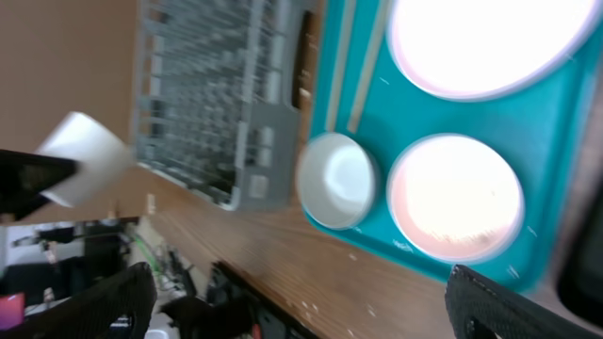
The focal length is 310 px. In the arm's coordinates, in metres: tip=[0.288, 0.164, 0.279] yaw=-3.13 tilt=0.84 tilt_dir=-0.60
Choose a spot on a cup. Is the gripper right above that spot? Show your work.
Cup: at (84, 155)
Spot straight below the gripper: (489, 207)
Gap right in the picture ≈ -0.320 m
Gap up in the picture ≈ 0.049 m
Picture right, in the arm's axes = (cos(yaw), sin(yaw)) = (cos(-3.13), sin(-3.13)) = (-1.000, -0.012)
Picture up, in the arm's axes = (-sin(yaw), cos(yaw)) = (0.012, -1.000)
Move = gap right × picture right + gap up × picture up = -0.320 × (-1.000, -0.012) + 0.049 × (0.012, -1.000) = (0.321, -0.045) m
Target = tip + move = (0.288, 0.164) + (0.321, -0.045) = (0.609, 0.119) m
Length of the move = √(0.321² + (-0.045)²) = 0.324 m
Lined up (within 0.02 m)? 0.324 ≥ 0.02, so no
